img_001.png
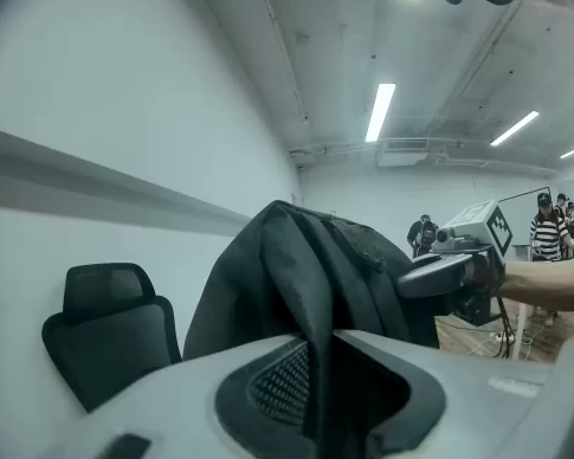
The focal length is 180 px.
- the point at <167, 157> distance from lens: 0.81 m.
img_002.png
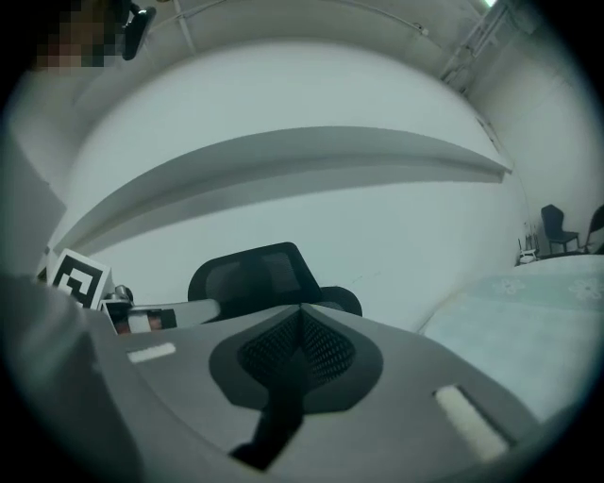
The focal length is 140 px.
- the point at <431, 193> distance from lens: 0.60 m.
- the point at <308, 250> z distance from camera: 0.50 m.
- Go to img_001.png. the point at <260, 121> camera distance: 2.18 m.
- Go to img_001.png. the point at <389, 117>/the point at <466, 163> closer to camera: The point at <389, 117>.
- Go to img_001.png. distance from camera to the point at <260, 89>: 2.10 m.
